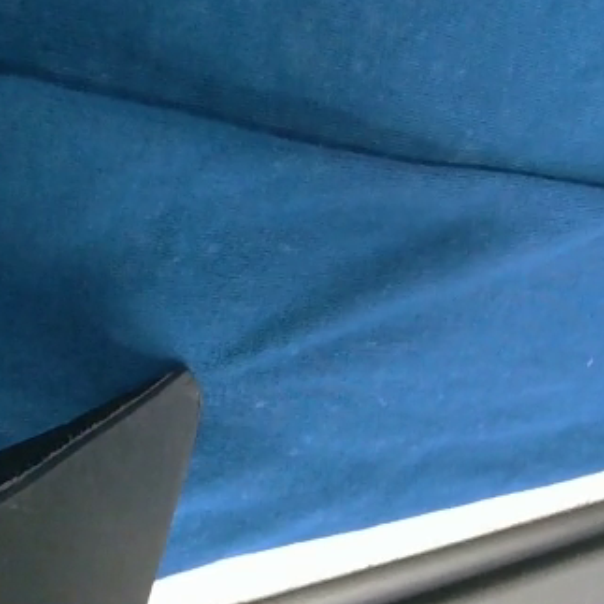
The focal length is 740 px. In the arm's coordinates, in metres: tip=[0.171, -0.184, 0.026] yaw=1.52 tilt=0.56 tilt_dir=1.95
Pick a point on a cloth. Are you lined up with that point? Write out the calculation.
Cloth: pixel (416, 139)
Where the gripper would land: (355, 343)
Offset right in the picture ~ 0.017 m
Offset up in the picture ~ 0.042 m
Picture right, in the arm's axes = (cos(yaw), sin(yaw)) = (cos(1.52), sin(1.52)) = (0.051, 0.999)
Picture up, in the arm's axes = (-sin(yaw), cos(yaw)) = (-0.999, 0.051)
Move = offset right * picture right + offset up * picture up = 0.017 * (0.051, 0.999) + 0.042 * (-0.999, 0.051) = (-0.041, 0.019) m
New position = tip + move = (0.171, -0.184) + (-0.041, 0.019) = (0.130, -0.165) m
Distance to move = sqrt((-0.041)**2 + 0.019**2) = 0.045 m
Lined up (within 0.02 m)? 0.045 >= 0.02, so no
